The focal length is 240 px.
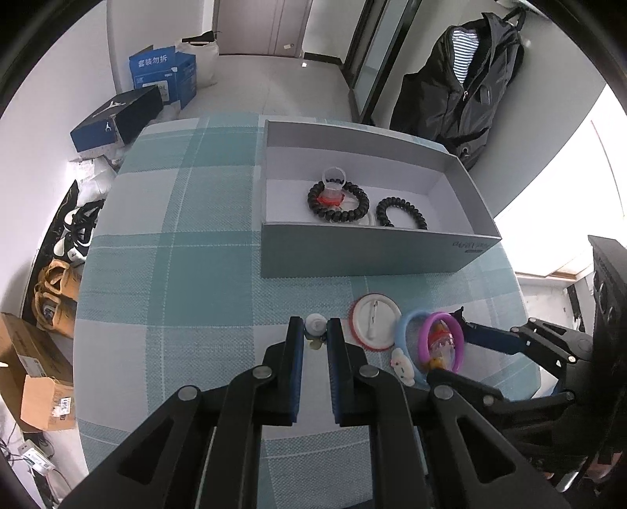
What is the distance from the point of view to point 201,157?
201 millimetres

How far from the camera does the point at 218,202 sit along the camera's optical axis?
18.2 cm

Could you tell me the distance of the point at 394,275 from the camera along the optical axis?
18.5 centimetres

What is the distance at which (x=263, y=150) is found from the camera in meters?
0.135

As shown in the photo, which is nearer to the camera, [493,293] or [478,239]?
[478,239]

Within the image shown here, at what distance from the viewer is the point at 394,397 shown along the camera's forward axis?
0.205 feet

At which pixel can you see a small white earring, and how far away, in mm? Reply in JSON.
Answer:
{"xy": [314, 323], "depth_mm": 122}

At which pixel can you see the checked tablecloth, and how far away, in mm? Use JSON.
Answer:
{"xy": [164, 274], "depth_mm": 147}

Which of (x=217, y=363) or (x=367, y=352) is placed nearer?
(x=217, y=363)

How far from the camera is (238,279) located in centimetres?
15.8

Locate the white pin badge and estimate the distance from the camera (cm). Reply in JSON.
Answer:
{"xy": [374, 320], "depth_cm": 16.3}

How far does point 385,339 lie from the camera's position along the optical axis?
15.9 cm

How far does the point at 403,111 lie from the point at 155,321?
61.3 cm

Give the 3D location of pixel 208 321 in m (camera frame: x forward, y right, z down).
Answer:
(0.141, -0.067, 0.035)

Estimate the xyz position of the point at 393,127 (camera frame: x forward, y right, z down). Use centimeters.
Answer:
(53.9, 21.3, -37.3)

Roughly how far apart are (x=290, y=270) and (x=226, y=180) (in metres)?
0.106

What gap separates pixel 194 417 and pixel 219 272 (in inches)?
4.50

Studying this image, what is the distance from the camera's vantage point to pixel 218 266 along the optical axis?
6.25 inches

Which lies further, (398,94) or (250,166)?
(398,94)

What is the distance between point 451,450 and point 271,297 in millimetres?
136
